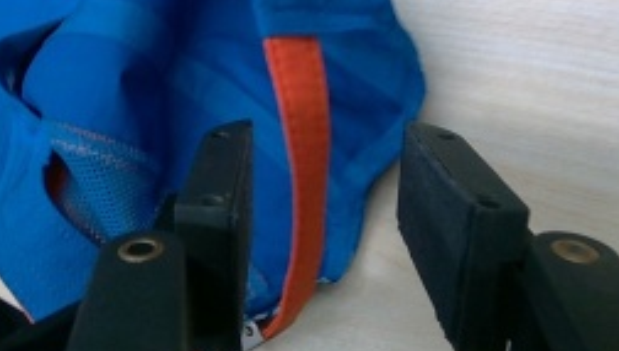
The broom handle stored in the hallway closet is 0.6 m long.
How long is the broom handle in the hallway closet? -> 0.6 m
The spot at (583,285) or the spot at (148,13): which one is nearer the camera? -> The spot at (583,285) sits closer.
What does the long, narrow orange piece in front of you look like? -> It looks like a fabric strap or strip of trim.
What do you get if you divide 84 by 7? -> Dividing 84 by 7 gives 12.
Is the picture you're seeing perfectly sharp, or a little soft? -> The picture is a little soft, with fine details slightly blurred.
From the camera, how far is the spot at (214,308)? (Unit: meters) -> 0.077 metres, roughly.
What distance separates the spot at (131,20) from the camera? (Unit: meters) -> That's 0.171 metres.
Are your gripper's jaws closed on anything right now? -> No, the jaws are open and nothing is clamped between them.
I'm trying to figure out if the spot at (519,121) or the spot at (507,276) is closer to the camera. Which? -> That would be the spot at (507,276).
